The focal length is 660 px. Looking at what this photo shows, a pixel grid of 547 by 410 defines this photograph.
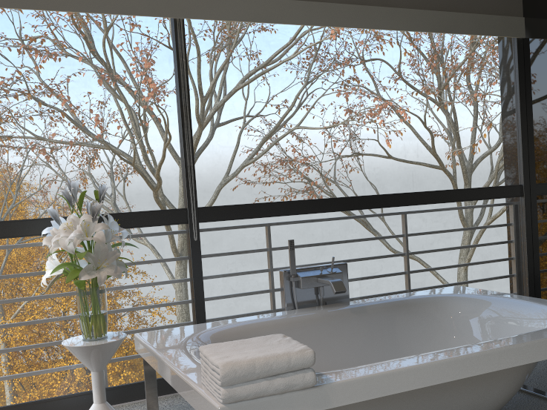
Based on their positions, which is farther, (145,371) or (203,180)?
(203,180)

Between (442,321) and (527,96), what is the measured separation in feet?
7.25

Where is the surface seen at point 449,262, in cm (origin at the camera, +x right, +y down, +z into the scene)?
(174, 57, 642)

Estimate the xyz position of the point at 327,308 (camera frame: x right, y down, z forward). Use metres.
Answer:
(0.29, 0.55, 3.48)

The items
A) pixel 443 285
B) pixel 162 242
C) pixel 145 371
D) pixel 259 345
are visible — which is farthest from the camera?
pixel 443 285

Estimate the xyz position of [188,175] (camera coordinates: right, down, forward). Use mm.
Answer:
(-498, -173, 3904)

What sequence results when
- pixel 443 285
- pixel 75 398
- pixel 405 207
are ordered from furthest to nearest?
1. pixel 443 285
2. pixel 405 207
3. pixel 75 398

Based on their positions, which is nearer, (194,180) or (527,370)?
(527,370)

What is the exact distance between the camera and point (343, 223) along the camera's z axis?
19.2ft

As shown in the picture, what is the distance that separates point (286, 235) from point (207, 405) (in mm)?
3585

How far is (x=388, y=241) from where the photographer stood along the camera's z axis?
6.03 m

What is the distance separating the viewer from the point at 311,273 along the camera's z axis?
11.7ft

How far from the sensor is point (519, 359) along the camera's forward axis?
2441mm

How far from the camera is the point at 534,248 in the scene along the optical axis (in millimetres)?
4914

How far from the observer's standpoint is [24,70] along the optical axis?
216 inches

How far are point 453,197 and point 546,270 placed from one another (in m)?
0.94

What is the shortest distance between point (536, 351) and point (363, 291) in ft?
11.1

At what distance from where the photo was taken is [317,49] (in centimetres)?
1745

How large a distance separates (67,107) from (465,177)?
11.4 meters

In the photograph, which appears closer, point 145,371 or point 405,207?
point 145,371

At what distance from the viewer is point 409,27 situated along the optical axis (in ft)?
14.7

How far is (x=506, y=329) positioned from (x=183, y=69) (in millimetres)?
2313

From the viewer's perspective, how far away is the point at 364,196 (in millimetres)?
4384
